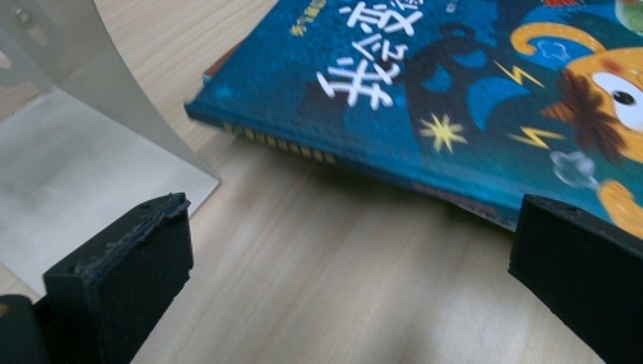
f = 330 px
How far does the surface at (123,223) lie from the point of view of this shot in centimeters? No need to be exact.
7 cm

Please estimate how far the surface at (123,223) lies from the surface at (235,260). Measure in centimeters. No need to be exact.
9 cm

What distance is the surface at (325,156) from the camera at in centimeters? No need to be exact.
13 cm

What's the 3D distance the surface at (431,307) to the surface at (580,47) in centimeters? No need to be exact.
15 cm

